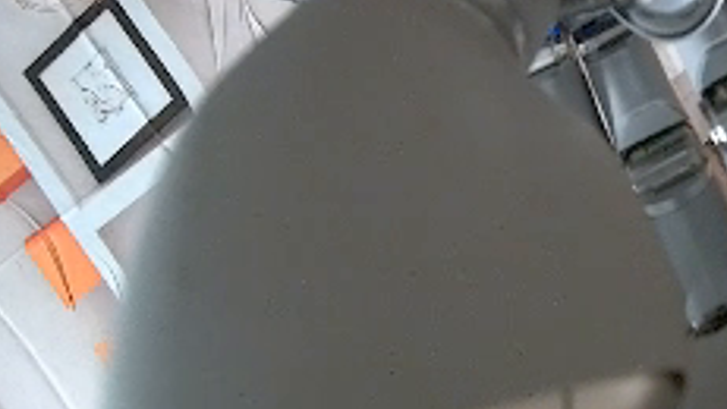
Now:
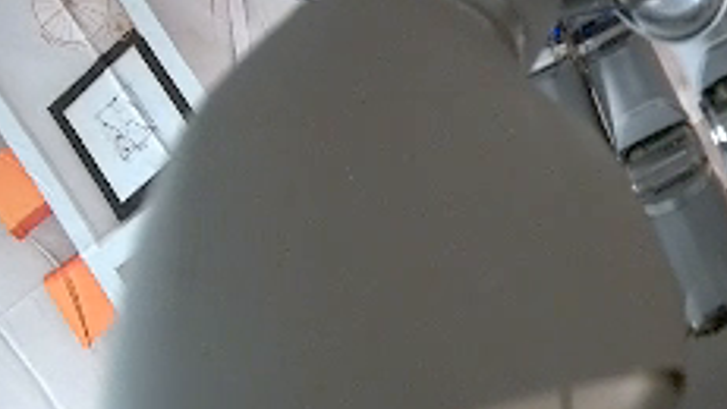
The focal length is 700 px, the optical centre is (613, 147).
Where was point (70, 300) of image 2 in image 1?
[52, 262]
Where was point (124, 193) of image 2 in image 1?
[102, 156]
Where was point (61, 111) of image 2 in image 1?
[36, 75]
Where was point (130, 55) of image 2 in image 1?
[104, 18]
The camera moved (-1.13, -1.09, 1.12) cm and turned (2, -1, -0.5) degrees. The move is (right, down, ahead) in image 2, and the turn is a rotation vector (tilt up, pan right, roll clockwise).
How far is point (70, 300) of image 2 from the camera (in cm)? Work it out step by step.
Same point in image 1: (52, 262)
Lens distortion: small, but non-square pixels can throw off triangulation
Estimated depth ≈ 57.5 cm
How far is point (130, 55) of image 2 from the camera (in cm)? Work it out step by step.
Same point in image 1: (104, 18)
Lens distortion: small, but non-square pixels can throw off triangulation
Estimated depth ≈ 56.9 cm
